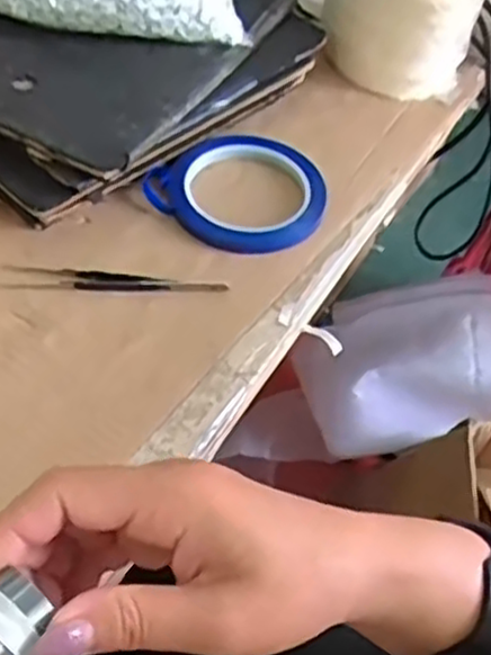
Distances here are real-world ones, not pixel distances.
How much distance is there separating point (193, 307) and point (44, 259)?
9.6cm

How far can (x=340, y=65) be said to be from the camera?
614 mm

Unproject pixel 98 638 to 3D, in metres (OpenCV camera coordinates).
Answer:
(-0.045, 0.096, 0.229)

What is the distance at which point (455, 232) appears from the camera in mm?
740

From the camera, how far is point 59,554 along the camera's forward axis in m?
0.265

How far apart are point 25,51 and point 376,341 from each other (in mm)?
630

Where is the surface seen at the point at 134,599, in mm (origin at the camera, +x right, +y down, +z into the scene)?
(-35, 85, 235)

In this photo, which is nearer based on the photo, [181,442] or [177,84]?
[181,442]

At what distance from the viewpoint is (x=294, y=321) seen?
1.545ft

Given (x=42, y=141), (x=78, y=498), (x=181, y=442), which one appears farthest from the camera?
(x=42, y=141)

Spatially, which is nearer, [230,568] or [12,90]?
[230,568]

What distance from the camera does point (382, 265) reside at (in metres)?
1.505

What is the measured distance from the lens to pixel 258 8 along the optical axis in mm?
571

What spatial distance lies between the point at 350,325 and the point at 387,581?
0.792 meters

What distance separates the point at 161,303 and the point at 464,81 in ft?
1.069

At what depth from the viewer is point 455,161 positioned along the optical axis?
1511 millimetres

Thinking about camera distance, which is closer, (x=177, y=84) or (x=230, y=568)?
(x=230, y=568)

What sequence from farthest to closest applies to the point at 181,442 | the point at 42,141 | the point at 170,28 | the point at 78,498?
1. the point at 170,28
2. the point at 42,141
3. the point at 181,442
4. the point at 78,498

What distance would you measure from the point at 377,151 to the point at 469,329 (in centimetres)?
47.2

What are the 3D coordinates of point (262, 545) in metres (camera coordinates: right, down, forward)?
(0.006, 0.070, 0.244)

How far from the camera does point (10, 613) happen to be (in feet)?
0.724

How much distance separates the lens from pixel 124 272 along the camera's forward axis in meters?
0.469

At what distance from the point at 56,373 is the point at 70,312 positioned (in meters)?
0.042
